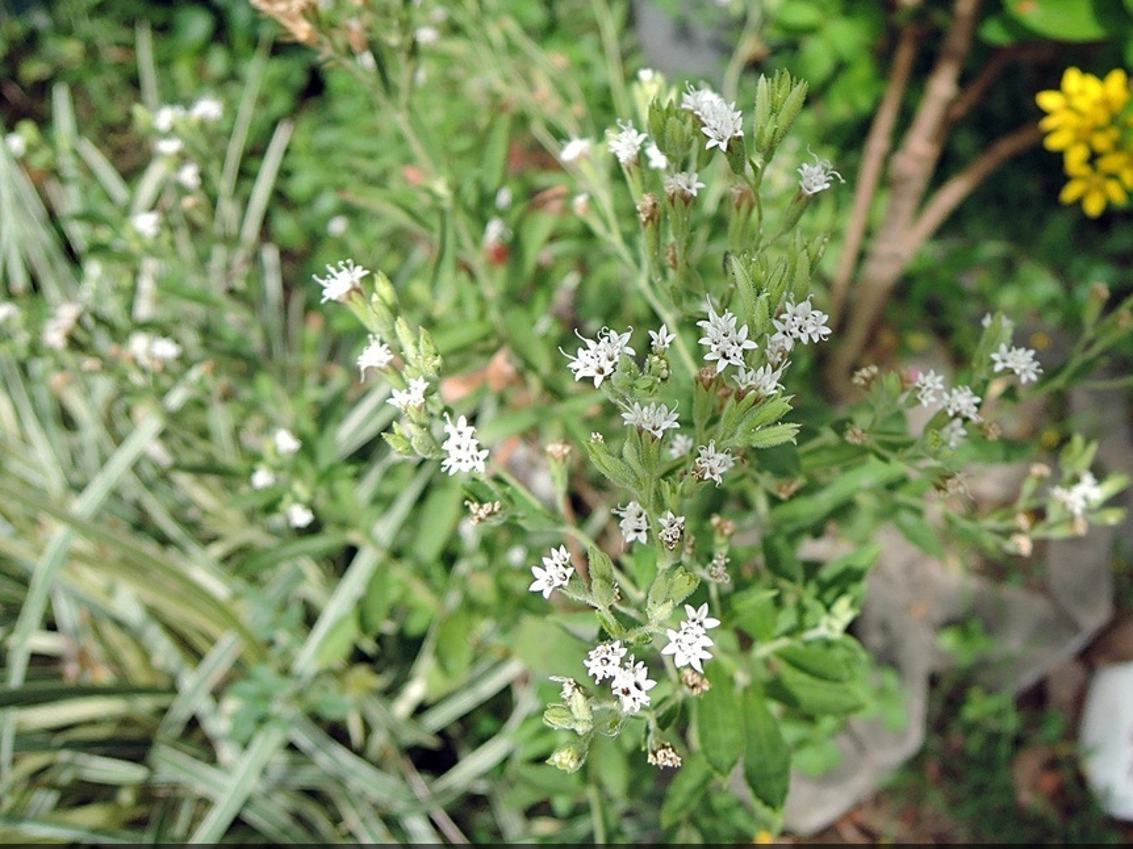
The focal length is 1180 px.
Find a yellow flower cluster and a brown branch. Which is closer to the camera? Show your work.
Yellow flower cluster: at (1100, 141), depth ≈ 59.2 cm
Brown branch: at (912, 172), depth ≈ 70.0 cm
Depths: 59.2 < 70.0
Closer: yellow flower cluster
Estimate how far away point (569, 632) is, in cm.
48.8
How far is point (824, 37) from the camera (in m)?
0.791
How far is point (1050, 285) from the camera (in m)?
0.825
